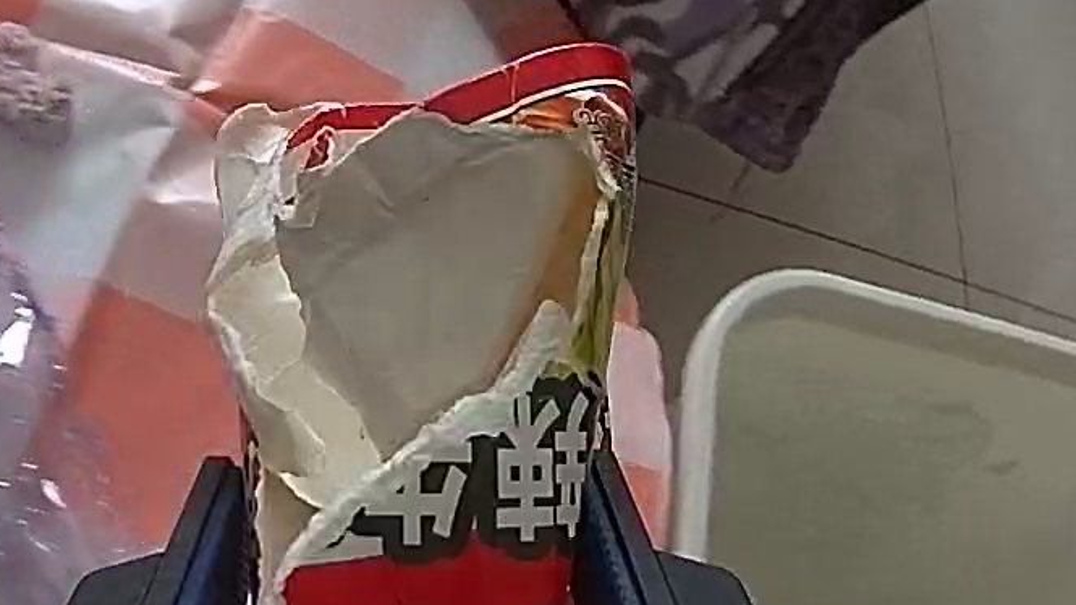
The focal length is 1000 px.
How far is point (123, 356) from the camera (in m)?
0.239
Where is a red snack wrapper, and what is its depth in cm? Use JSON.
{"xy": [415, 275], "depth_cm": 11.2}
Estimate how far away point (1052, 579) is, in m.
0.341
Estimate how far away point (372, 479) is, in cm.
9.7
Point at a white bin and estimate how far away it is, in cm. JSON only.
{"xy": [955, 502], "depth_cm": 37.6}
